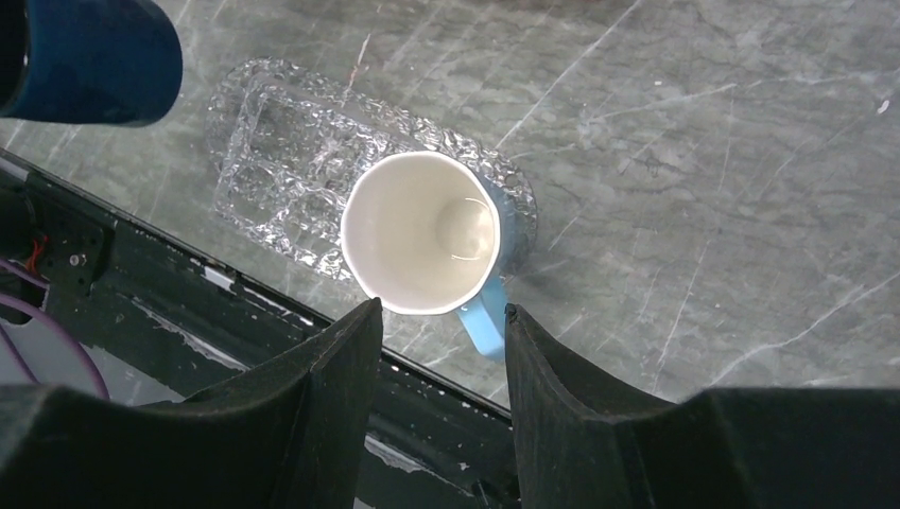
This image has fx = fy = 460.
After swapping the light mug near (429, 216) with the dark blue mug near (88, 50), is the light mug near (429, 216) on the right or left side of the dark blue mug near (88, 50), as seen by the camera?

Left.

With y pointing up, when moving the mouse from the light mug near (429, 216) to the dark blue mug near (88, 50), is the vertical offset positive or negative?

Positive.

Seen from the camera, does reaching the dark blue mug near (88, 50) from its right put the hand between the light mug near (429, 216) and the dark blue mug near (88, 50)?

Yes.

